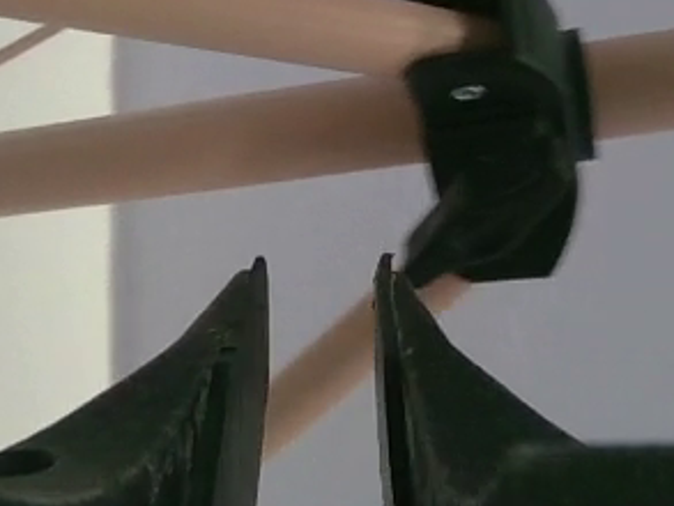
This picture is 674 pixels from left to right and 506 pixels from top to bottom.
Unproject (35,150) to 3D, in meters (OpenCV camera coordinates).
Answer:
(-0.064, -0.022, 0.191)

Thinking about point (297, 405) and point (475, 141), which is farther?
point (297, 405)

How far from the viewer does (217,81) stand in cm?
57.3

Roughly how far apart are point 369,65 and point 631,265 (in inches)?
15.21

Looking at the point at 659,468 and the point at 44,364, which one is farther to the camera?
the point at 44,364

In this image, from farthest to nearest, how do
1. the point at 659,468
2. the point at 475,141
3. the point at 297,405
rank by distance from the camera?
the point at 297,405
the point at 475,141
the point at 659,468

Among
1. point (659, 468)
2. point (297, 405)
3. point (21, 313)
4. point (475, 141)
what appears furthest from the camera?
point (21, 313)

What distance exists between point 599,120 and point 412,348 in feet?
0.249

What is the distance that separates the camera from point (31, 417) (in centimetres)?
46.1

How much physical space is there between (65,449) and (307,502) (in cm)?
46.0

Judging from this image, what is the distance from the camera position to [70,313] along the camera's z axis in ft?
1.656

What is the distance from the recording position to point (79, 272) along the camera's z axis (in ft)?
1.694

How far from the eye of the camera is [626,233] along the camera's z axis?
0.498 metres

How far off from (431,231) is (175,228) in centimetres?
42.9

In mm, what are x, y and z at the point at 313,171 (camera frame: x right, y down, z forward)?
(-4, -16, 171)

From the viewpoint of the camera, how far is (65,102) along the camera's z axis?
0.518 metres

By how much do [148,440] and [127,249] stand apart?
0.498m

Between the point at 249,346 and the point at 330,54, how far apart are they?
0.047 meters

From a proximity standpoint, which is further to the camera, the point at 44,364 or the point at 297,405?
the point at 44,364

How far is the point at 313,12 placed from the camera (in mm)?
139

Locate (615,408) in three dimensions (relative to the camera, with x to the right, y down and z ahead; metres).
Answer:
(0.149, 0.083, 0.490)

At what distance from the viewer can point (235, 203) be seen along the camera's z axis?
0.558 meters

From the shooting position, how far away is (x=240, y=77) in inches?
22.44
